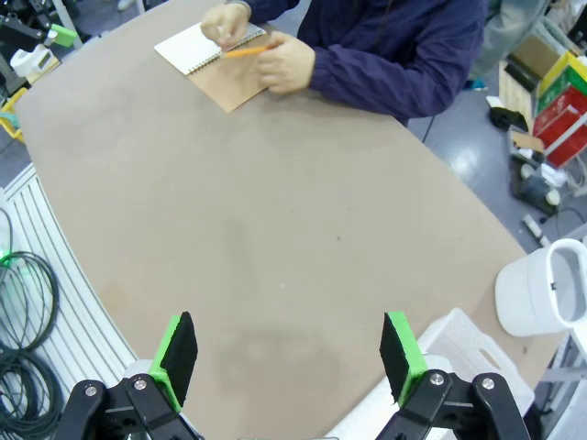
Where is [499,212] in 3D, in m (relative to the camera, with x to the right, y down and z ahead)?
(1.101, -0.091, 1.550)

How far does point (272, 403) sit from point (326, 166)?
0.376 meters

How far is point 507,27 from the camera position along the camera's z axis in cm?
128.2

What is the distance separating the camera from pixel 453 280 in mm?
492

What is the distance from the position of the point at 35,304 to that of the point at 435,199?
835mm

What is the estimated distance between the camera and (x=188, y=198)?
511 millimetres

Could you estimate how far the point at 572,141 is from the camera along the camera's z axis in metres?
1.485

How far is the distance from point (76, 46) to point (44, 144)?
1.850 meters

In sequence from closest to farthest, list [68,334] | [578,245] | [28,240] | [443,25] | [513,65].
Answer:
[578,245] < [443,25] < [68,334] < [28,240] < [513,65]

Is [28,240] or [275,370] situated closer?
[275,370]

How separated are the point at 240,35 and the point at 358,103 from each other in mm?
254

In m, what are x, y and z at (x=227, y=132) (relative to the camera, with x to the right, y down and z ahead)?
(-0.113, -0.168, 0.556)

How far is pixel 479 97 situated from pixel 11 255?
2.433m

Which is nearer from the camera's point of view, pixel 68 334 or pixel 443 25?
pixel 443 25

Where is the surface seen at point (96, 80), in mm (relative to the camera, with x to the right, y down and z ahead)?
(-431, -327, 592)

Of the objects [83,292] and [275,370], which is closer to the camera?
[275,370]

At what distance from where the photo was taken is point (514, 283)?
1.421ft

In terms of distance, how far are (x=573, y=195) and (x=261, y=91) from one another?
2222 mm

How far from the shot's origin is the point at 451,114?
5.740ft

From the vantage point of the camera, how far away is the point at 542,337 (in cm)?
46.3

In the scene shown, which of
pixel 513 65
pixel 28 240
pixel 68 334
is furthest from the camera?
pixel 513 65

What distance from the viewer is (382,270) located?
1.609 feet

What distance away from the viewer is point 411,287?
484 mm
